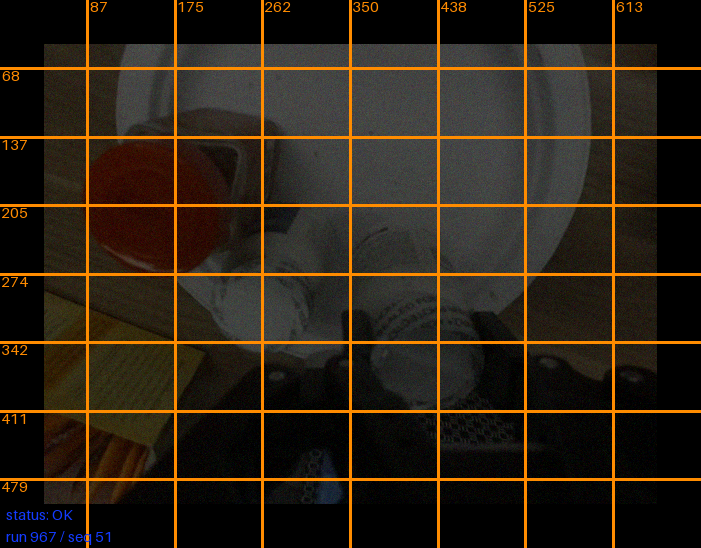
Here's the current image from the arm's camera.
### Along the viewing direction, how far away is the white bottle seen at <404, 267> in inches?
6.8

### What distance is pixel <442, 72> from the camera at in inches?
8.7

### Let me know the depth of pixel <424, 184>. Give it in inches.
9.5

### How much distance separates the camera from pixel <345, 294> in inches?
10.4

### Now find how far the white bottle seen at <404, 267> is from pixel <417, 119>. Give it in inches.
3.7

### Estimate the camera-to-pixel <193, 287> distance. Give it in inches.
10.3

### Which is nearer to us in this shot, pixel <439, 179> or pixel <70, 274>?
pixel <439, 179>

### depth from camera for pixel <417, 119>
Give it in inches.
9.1

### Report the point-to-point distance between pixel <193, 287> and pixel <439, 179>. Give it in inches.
5.8

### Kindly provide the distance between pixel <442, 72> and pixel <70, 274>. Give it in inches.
9.5

